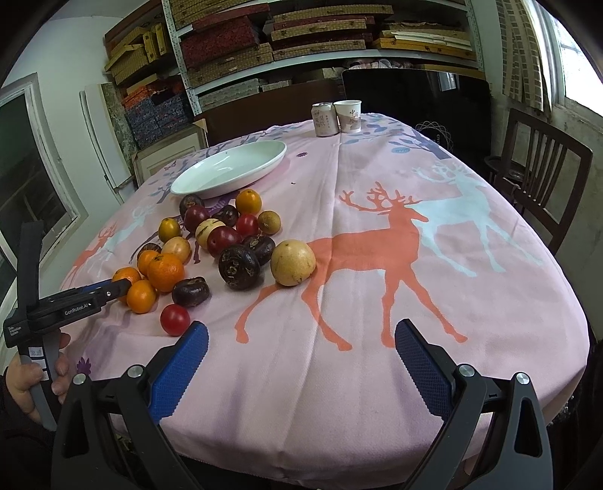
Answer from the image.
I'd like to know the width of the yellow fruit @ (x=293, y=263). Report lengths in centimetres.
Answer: 4.1
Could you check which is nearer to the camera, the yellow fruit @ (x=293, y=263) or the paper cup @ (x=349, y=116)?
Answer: yellow fruit
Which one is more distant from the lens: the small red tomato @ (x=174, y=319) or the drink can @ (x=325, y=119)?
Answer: drink can
